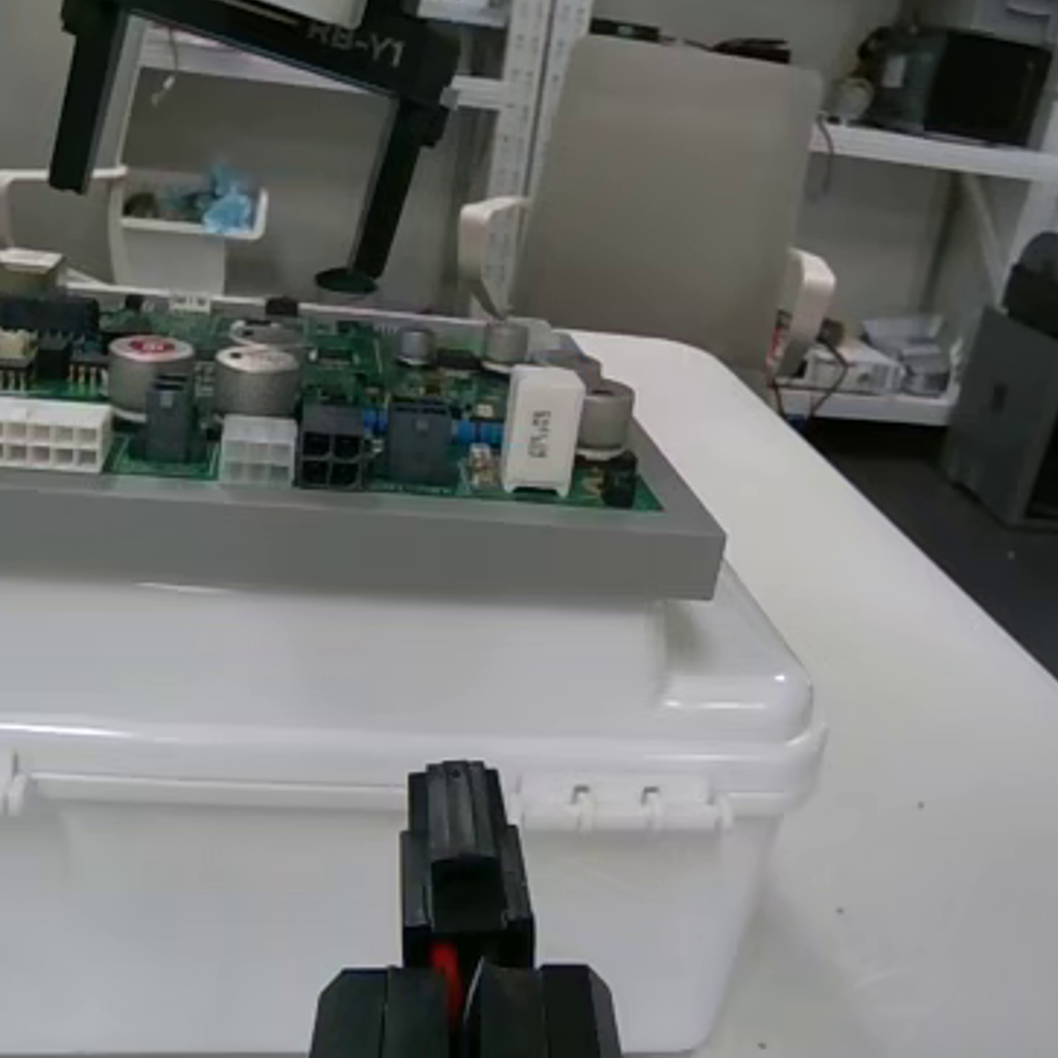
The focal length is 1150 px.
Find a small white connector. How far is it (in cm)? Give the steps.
Pixel: (243, 447)
Edge pixels: (222, 450), (295, 450)
Apparent size = 295 - 222 = 73 px
Physical size: about 1.4 cm
Depth = focal length * physical size / apparent size = 1150 * 1.4 / 73 = 22.1 cm
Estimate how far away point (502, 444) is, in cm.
25.3
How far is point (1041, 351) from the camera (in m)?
2.70
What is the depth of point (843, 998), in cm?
32.6
